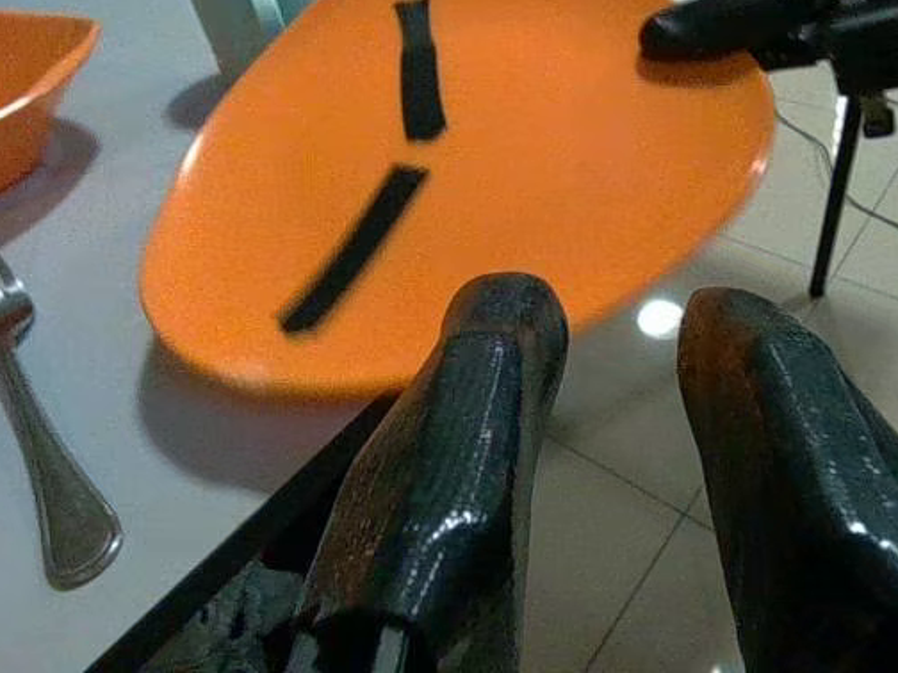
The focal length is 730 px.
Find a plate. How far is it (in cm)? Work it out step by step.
Position in the image: (587, 164)
Opposite edges: (146, 253), (749, 58)
Apparent span = sqrt((749 - 146)**2 + (253 - 58)**2) = 634 px
True span ~ 22.4 cm
Depth = focal length * true span / apparent span = 730 * 22.4 / 634 = 25.8 cm
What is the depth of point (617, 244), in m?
0.23
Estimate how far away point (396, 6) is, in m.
0.33
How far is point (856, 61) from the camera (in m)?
0.24
